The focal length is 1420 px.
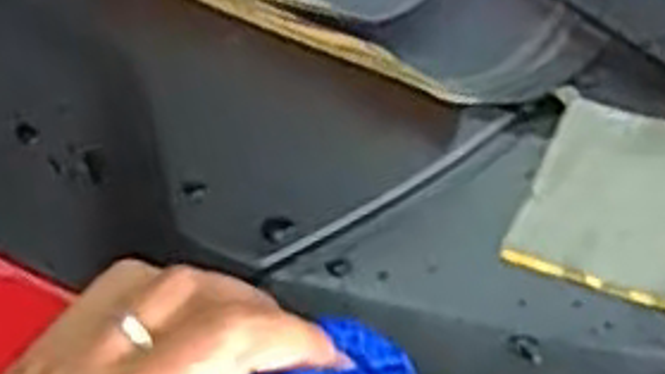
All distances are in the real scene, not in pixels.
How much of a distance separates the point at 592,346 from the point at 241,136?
0.164 m

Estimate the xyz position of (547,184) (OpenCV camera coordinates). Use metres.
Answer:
(0.076, -0.001, 0.504)

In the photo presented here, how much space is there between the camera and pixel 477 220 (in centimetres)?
50.6

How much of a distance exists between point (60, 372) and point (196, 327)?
4.6cm

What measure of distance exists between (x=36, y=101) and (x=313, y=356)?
219 millimetres

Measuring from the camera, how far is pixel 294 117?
21.73 inches

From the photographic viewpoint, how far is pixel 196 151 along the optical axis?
55.3 centimetres

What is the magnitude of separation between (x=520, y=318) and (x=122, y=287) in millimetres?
133

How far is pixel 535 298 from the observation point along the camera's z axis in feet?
1.585

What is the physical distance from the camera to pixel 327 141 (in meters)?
0.539

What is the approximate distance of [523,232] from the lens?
1.629ft

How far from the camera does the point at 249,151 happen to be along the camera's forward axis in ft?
1.791

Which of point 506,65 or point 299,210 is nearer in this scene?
point 299,210

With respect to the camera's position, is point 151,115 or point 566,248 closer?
point 566,248

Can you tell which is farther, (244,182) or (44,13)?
(44,13)

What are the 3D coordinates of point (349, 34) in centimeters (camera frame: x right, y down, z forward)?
(0.6, -5.9, 54.8)

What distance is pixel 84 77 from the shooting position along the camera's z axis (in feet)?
1.986

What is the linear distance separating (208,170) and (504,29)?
0.460 feet

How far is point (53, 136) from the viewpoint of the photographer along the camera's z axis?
0.591 metres

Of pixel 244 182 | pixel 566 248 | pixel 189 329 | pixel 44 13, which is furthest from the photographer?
pixel 44 13

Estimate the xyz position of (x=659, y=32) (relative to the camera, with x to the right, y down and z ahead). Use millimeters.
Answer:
(127, -61, 547)

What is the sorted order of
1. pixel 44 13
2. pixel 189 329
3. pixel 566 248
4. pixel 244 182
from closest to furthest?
pixel 189 329, pixel 566 248, pixel 244 182, pixel 44 13

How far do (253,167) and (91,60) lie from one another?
0.110 m
